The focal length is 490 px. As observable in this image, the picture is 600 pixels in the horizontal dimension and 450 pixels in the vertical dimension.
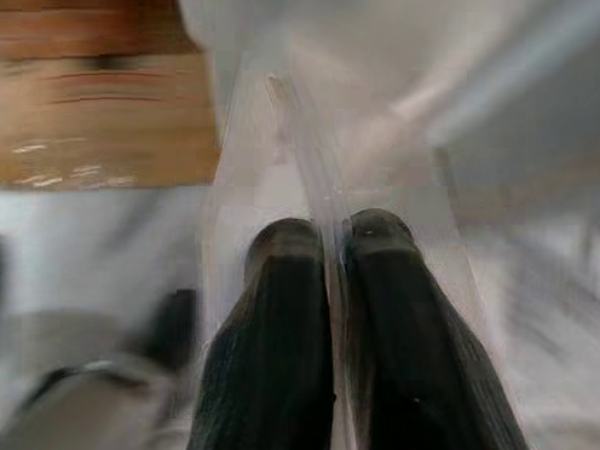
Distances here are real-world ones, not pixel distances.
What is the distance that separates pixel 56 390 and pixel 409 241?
11.89 inches

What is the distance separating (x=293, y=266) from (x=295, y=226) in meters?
0.019

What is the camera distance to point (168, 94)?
2.618 ft

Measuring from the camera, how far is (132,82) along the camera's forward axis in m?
0.796

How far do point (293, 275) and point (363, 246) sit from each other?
1.6 centimetres

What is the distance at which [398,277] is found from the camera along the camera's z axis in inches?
2.81

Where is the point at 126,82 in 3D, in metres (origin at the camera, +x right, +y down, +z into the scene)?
(-0.289, -0.236, 0.795)

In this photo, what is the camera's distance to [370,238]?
0.084 metres

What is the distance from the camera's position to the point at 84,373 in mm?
330

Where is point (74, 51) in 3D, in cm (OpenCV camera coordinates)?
(-37.6, -28.8, 79.0)

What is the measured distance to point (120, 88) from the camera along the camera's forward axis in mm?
793

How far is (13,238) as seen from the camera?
2.288ft

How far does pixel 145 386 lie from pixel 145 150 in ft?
1.652

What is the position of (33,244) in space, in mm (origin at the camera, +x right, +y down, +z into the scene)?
(-387, 29, 701)

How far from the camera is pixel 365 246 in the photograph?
81 mm

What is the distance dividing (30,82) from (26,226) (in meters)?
0.246

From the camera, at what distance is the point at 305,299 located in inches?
2.65
